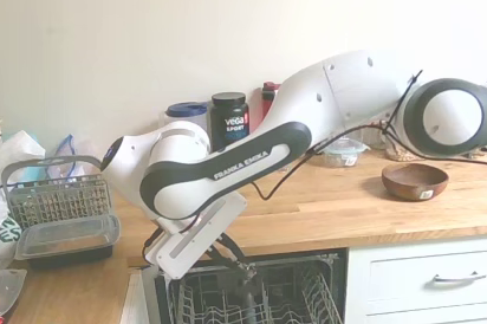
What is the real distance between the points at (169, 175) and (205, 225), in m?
0.222
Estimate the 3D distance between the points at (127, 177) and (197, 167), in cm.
15.4
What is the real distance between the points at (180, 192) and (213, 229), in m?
0.223
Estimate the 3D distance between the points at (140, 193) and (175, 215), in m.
0.114
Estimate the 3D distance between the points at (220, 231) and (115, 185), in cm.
21.9
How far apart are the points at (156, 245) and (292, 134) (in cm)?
35.0
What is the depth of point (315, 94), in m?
0.653
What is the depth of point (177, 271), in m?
0.868
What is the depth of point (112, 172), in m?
0.759
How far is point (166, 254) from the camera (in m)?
0.849
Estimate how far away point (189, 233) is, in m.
0.859
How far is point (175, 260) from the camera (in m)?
0.860
